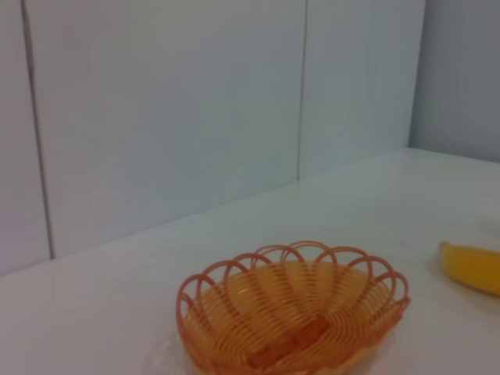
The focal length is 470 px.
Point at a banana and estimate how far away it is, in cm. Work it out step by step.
Position in the image: (473, 266)
Opposite edges: (467, 284), (474, 247)
Size in pixels = sqrt((474 - 467)^2 + (284 - 247)^2) = 38 px
True size ≈ 3.4 cm
Distance = focal length * true size / size in pixels = 470 * 3.4 / 38 = 42.1 cm
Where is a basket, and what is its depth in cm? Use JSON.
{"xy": [299, 316], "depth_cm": 35.9}
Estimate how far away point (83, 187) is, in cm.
47.1
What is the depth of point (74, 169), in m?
0.46
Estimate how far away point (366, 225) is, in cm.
56.7
